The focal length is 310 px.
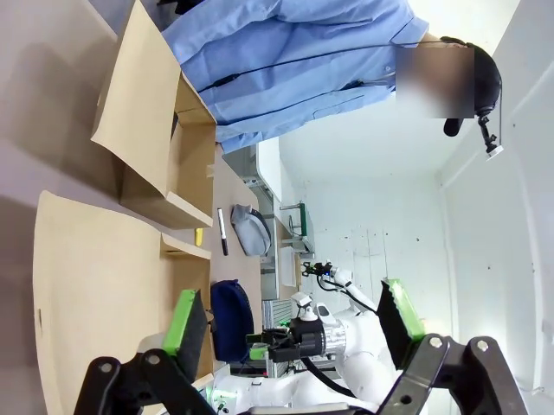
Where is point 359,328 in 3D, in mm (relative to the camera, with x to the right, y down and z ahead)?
(194, 274, 685)

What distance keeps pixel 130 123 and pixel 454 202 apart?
3.80 metres

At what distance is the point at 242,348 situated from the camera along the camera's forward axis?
2.536ft

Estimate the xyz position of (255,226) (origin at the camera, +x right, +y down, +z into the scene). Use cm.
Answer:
(-6.8, 4.5, 101.3)

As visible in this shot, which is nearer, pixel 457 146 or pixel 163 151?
pixel 163 151

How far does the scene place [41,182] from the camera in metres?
0.29

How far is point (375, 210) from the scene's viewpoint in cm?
384.3

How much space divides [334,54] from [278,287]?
5.568 feet

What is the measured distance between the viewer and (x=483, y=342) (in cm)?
8.5

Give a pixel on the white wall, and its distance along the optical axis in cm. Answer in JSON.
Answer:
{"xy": [389, 189], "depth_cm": 389.5}

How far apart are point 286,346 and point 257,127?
1.832ft

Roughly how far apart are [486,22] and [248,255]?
8.464 feet

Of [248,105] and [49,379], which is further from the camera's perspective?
[248,105]

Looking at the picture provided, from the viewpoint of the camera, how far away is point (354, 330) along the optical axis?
2.238 ft

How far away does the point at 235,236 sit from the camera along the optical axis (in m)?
1.00

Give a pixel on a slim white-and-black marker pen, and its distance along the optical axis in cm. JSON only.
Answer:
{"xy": [222, 232], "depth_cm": 88.0}

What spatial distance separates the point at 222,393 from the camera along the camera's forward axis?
0.93 m

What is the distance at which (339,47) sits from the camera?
61.8 cm

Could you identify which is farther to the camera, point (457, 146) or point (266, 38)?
point (457, 146)
